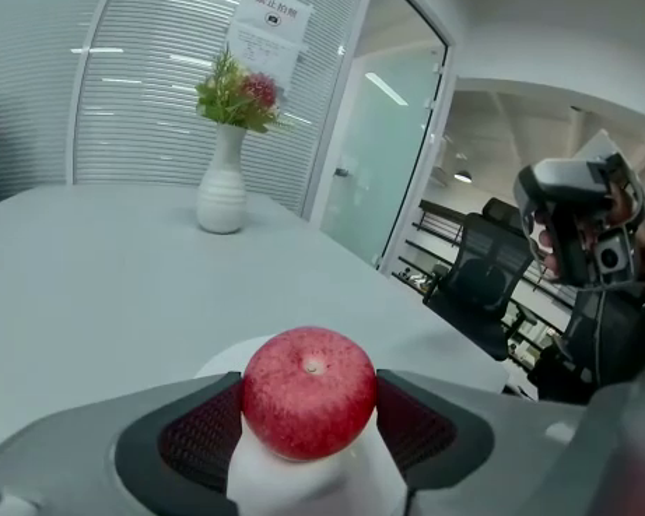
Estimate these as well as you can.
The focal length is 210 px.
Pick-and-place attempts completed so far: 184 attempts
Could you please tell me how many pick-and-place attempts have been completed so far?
So far, 184 attempts have been completed.
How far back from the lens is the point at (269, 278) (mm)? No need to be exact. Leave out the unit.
290
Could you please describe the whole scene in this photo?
A gripper with dark, textured pads is holding a round red fruit that looks like an apple above a white surface. A white vase with flowers stands on the table, in front of a glass partition with blinds and a paper sign. To the right are a glass door, black office chairs and a hand holding another device.
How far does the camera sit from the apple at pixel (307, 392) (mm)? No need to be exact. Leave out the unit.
72
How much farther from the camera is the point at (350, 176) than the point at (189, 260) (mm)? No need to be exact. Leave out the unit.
1874
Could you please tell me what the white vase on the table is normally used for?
Holding flowers
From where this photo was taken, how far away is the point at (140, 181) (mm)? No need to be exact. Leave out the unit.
660
